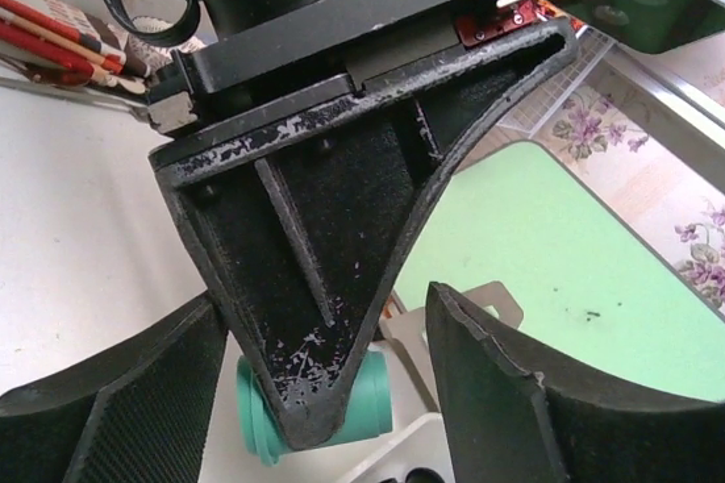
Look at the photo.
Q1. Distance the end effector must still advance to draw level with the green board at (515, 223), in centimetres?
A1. 27.8 centimetres.

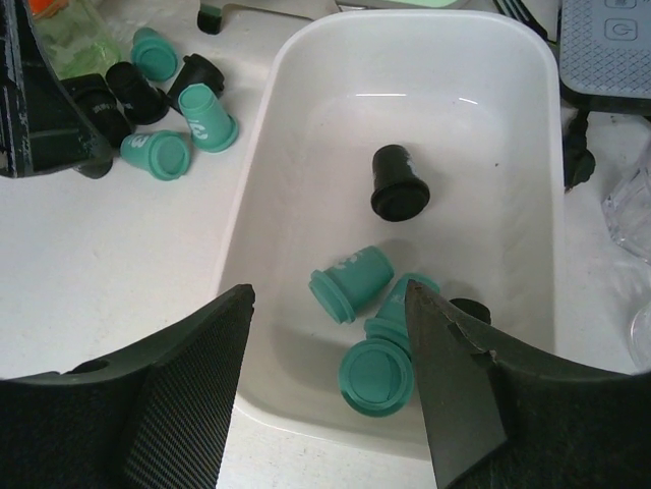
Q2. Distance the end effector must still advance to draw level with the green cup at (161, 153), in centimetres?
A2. 14.8 centimetres.

